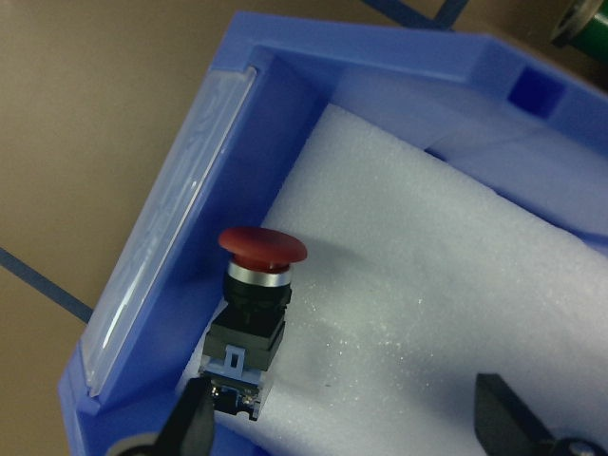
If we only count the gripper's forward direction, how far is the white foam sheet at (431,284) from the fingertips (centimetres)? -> It's 5.3 cm.
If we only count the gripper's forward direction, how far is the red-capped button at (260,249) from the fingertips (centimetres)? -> It's 2.1 cm.
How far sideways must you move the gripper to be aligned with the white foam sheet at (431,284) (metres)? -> 0.047 m right, more or less.
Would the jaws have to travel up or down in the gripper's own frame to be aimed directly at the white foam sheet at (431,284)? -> Go up.
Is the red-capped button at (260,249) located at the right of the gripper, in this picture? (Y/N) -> N
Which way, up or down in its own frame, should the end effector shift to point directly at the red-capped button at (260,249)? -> Move up.
